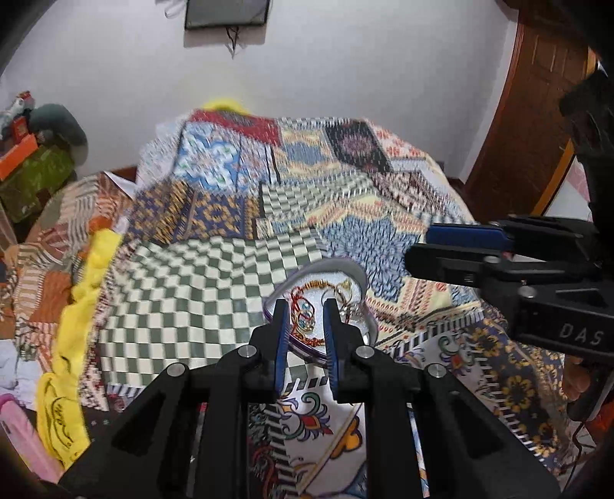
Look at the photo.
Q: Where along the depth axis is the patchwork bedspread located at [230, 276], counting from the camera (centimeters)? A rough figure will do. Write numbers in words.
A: twenty-five centimetres
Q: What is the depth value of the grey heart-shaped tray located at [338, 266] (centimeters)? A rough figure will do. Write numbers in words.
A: twenty-three centimetres
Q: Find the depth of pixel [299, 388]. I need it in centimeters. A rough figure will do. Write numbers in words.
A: eighteen centimetres
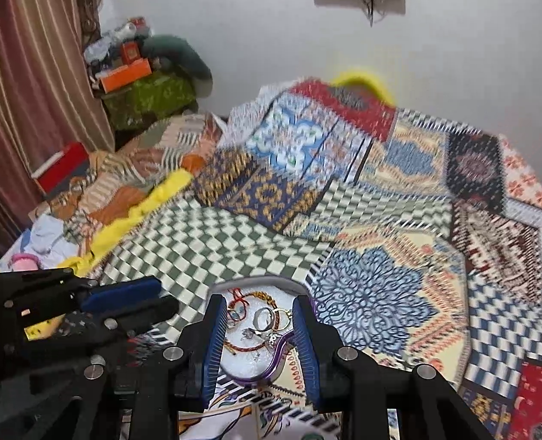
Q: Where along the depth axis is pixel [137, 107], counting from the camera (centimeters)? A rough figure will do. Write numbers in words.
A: one hundred twenty-six centimetres
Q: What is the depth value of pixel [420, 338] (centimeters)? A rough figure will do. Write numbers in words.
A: eighteen centimetres
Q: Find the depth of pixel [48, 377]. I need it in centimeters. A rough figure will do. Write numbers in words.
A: seven centimetres
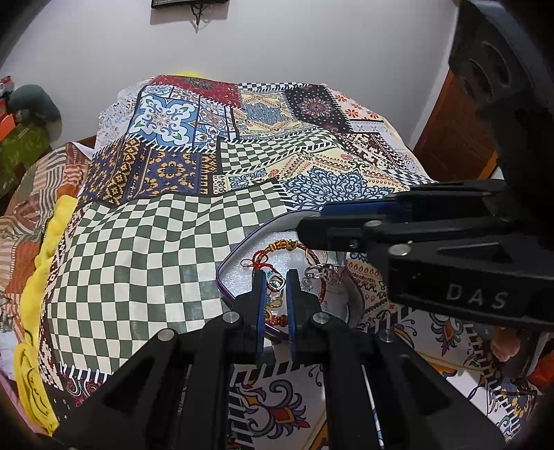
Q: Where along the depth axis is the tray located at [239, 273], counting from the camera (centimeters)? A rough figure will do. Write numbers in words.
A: fourteen centimetres
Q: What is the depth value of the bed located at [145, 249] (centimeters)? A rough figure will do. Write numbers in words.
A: sixteen centimetres
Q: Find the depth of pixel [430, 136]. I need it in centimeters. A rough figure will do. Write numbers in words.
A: one hundred fifty-one centimetres
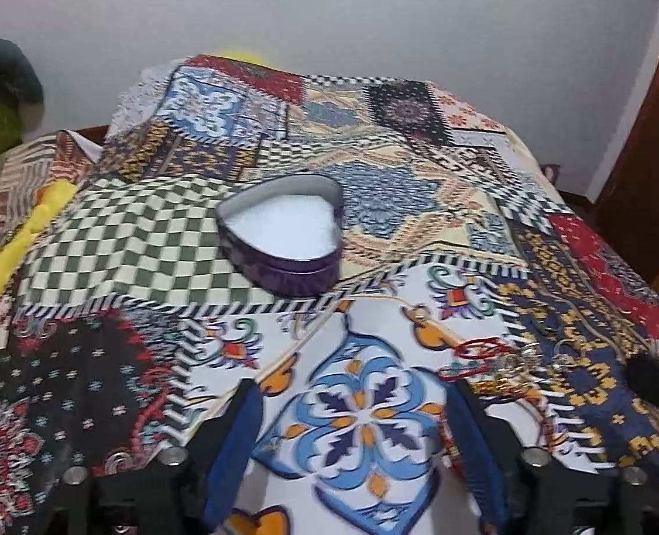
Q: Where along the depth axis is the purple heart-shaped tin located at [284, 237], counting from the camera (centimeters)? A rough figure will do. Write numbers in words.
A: twenty-five centimetres
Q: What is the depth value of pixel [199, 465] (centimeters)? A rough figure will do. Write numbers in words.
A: seven centimetres
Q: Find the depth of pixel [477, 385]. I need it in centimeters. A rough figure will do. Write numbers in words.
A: sixteen centimetres
